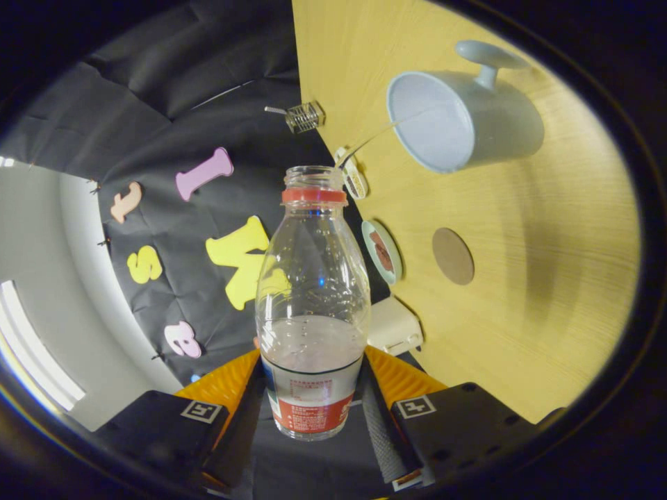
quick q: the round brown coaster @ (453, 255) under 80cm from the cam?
Yes.
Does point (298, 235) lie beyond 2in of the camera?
Yes.
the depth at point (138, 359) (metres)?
1.119m.
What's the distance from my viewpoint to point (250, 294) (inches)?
The camera is 34.5in from point (250, 294).
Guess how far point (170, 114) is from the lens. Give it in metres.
About 0.692m from the camera.
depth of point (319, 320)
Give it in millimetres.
The camera is 96mm from point (319, 320).
